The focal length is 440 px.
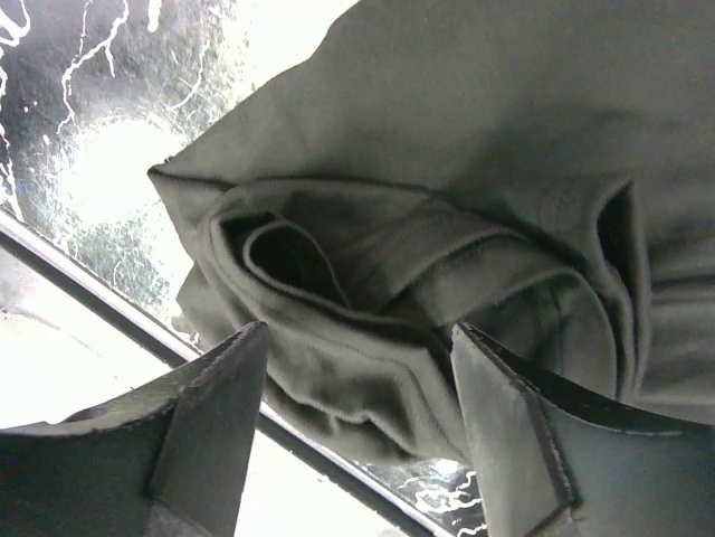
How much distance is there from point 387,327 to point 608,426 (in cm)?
8.6

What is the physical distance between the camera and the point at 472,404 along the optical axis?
4.85 inches

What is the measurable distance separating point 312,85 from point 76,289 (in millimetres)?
258

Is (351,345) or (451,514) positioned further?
(451,514)

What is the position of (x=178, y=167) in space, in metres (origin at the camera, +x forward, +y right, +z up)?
(0.190, -0.080, 0.046)

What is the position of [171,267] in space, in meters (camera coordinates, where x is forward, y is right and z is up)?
(0.247, -0.108, 0.003)

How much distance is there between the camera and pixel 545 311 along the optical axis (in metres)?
0.136

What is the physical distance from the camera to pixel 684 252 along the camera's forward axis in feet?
0.436

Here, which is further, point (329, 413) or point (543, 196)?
point (329, 413)

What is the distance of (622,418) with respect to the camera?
2.64 inches

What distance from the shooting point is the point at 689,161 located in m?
0.126

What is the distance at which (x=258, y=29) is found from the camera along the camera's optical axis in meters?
0.150

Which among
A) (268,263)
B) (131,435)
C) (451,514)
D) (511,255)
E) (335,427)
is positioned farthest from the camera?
(451,514)

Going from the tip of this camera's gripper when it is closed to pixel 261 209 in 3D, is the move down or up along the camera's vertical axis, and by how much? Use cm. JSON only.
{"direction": "up", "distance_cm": 4.2}

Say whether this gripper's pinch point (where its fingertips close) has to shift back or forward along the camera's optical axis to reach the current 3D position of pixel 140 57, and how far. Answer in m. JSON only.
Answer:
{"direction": "forward", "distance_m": 0.023}

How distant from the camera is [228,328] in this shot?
7.17 inches

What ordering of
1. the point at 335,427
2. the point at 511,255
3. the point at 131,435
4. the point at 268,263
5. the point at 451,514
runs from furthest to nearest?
the point at 451,514
the point at 335,427
the point at 268,263
the point at 511,255
the point at 131,435

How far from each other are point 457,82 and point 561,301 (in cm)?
7.2

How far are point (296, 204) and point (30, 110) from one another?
156 mm

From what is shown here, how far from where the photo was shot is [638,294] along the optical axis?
5.05 inches

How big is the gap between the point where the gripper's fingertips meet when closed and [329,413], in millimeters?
41

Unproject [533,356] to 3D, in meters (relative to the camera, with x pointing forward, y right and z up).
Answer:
(0.139, 0.055, -0.026)

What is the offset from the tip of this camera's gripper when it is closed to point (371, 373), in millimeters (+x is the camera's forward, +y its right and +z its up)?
(3, 5, -15)

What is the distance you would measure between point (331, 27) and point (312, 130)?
0.032 m

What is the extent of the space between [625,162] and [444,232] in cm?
5.7

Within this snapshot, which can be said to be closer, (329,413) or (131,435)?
(131,435)

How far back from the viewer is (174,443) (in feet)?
0.254
